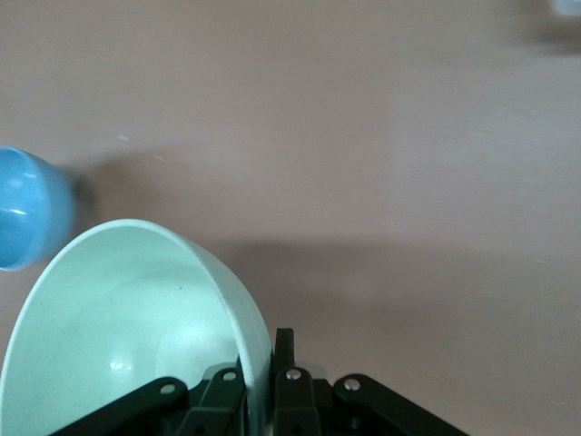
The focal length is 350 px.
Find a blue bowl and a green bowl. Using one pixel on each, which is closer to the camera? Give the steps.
Blue bowl: at (27, 219), depth ≈ 40.0 cm
Green bowl: at (128, 337), depth ≈ 18.9 cm
Compare the depths: 18.9 < 40.0
Closer: green bowl
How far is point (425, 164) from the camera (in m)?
0.296
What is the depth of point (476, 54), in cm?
27.8
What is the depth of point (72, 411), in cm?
16.8
